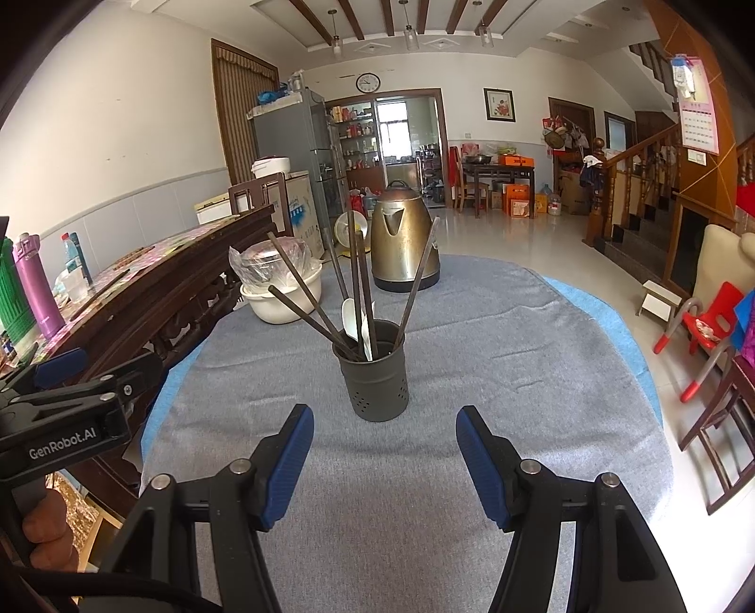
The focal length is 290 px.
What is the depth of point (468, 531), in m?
0.212
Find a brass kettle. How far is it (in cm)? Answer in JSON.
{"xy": [402, 222], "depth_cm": 54.3}
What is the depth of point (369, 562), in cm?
20.0
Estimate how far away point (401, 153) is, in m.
4.081
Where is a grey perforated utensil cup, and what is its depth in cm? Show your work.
Pixel: (378, 390)
Edges: (345, 382), (404, 362)
Size in the image = √((404 − 345)² + (382 − 362)²) = 62 px
Actual size ≈ 6.9 cm
Distance from the camera = focal length × actual size / size in the image = 290 × 6.9 / 62 = 32.3 cm
